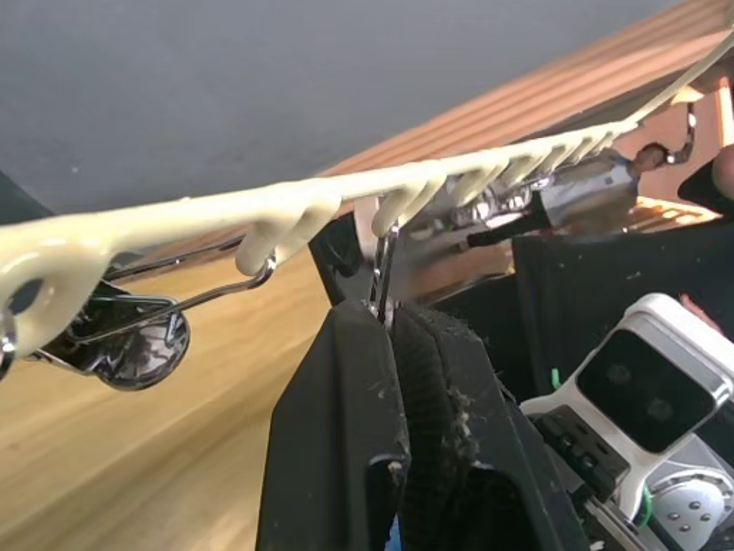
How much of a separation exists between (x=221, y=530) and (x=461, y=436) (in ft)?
1.148

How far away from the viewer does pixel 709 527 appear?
0.763ft

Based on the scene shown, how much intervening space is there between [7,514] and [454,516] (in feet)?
0.938

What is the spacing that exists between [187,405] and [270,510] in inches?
14.11

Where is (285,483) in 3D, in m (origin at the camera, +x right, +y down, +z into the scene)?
(-0.009, 0.023, 0.061)

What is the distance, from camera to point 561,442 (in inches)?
8.23

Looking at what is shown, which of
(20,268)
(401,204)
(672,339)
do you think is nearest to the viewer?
(20,268)

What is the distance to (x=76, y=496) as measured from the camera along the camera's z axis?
29.4 centimetres

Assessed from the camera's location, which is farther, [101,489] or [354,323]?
[101,489]

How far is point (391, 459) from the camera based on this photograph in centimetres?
6.2

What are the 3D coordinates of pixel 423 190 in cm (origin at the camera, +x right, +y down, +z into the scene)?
(0.9, -1.4, 9.6)

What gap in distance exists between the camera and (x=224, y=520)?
14.47 inches

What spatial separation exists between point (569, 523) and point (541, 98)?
0.444 metres

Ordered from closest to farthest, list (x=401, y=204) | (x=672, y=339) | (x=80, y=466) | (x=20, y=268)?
(x=20, y=268)
(x=401, y=204)
(x=672, y=339)
(x=80, y=466)

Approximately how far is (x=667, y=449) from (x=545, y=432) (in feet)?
0.137

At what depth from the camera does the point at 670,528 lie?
233 mm

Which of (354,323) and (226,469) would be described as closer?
(354,323)

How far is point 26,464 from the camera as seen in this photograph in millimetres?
280

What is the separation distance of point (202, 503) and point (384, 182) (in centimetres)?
33.8

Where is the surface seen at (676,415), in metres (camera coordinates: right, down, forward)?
(0.103, 0.046, 0.189)

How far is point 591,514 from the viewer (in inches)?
7.81

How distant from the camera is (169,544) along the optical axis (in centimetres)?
32.6

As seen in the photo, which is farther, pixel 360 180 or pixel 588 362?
pixel 588 362
